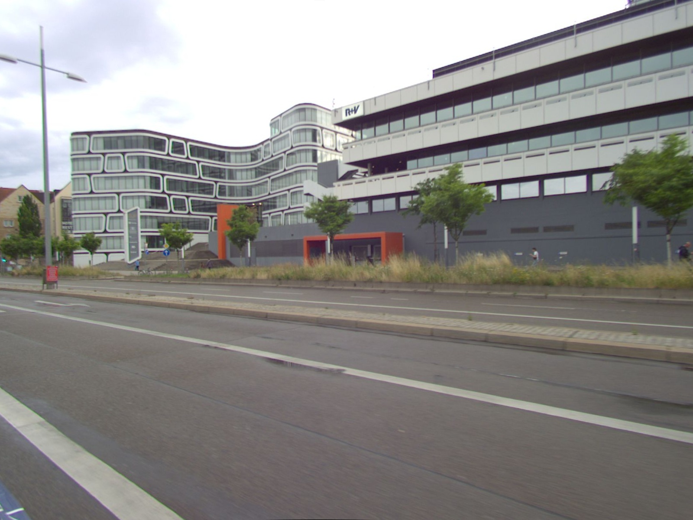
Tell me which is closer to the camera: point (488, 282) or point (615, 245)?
point (488, 282)

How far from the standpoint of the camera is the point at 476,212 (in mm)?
23626

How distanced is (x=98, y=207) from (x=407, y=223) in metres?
60.3

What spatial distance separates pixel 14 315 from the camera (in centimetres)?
1243

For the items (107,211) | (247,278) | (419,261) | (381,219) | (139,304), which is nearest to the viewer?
(139,304)

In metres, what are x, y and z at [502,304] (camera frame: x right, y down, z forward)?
(5.33, 1.50, 15.21)

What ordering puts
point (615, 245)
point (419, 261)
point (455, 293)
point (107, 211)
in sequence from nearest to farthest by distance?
point (455, 293), point (419, 261), point (615, 245), point (107, 211)

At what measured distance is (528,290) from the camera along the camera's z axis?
61.6 feet

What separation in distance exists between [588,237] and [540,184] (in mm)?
5851

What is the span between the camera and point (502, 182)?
135ft

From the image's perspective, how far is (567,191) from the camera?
3730 cm

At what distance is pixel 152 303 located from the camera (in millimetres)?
14947

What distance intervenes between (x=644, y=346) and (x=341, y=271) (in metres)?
19.7

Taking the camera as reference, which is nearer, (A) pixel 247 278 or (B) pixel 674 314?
(B) pixel 674 314

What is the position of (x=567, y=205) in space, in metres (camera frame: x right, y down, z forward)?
(18.35, -4.43, 37.19)

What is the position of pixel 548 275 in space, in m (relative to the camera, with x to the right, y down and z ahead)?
(8.37, 0.64, 18.52)

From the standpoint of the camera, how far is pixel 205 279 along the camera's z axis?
3335 centimetres

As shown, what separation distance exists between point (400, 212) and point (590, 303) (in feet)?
86.5

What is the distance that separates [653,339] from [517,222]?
35.0 meters

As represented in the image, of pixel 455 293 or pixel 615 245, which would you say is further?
pixel 615 245

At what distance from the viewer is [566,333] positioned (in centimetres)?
730

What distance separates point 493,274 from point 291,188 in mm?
62066

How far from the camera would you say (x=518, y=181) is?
135 feet
